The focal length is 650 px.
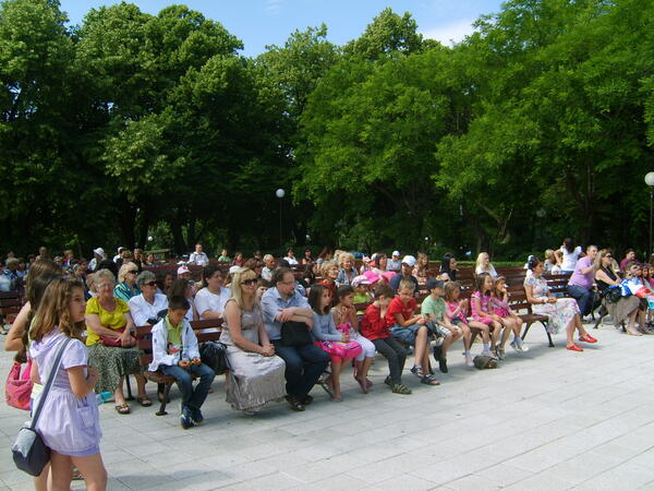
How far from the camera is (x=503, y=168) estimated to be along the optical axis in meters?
28.2

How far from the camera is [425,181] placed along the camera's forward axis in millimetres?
33219

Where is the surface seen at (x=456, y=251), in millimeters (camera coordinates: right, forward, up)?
(7591, 38375, -352)

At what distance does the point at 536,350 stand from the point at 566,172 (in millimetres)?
19519

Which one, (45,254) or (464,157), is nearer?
(45,254)

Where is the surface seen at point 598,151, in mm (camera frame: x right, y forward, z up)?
(10126, 24312, 3511)

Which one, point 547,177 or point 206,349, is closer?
point 206,349

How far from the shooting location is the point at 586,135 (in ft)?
75.8

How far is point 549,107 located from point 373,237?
50.9 ft

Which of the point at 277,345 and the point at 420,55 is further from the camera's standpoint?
the point at 420,55

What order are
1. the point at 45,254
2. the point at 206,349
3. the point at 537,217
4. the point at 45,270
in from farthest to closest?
1. the point at 537,217
2. the point at 45,254
3. the point at 206,349
4. the point at 45,270

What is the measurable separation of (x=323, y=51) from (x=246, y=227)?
1208 centimetres

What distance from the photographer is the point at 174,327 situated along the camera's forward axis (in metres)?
6.58

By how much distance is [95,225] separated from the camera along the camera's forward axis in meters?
29.6

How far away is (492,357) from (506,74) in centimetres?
2040

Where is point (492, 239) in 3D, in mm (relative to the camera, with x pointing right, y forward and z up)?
(9120, 36062, 331)

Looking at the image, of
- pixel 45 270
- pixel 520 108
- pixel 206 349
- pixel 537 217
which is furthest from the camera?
pixel 537 217

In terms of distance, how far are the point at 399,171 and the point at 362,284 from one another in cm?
2160

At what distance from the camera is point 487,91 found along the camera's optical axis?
1147 inches

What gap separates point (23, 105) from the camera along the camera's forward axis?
88.9 ft

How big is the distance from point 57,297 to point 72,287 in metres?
0.10

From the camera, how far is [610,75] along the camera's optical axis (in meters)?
22.5

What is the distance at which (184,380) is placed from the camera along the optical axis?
20.2ft
